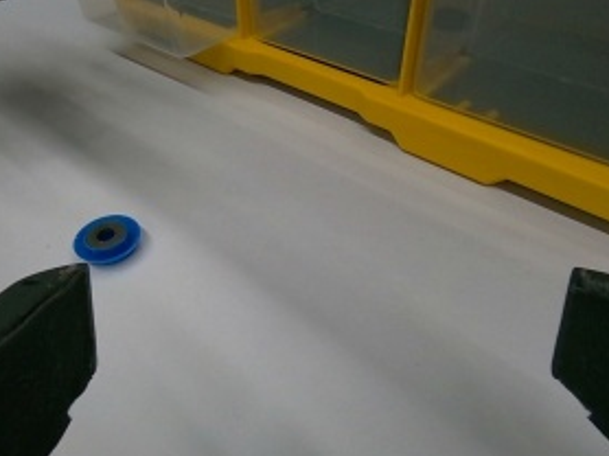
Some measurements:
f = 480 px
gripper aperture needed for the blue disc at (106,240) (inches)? 1.1 inches
